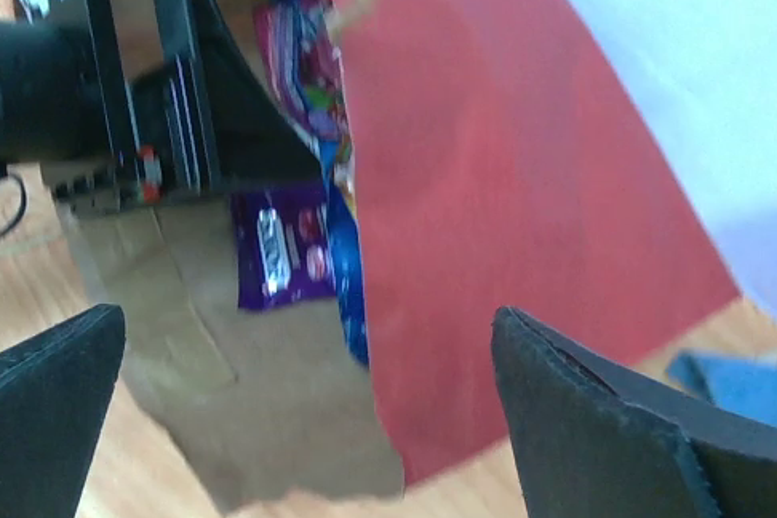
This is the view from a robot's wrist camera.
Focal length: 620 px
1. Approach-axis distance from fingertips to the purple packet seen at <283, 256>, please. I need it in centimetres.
I'd say 14.7 cm.
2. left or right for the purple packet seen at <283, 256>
For the purple packet seen at <283, 256>, it's left.
